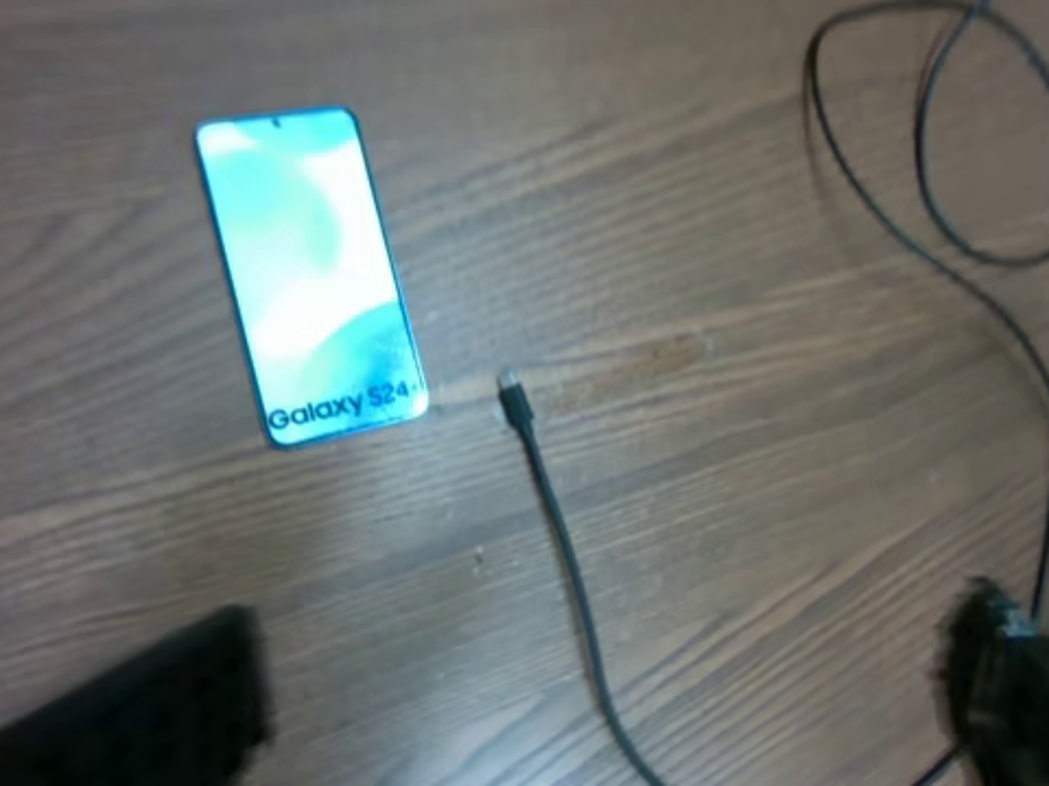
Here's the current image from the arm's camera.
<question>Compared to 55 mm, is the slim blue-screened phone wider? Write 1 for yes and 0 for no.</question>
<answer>1</answer>
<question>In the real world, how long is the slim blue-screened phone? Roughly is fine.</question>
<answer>It comes to about 155 mm.</answer>
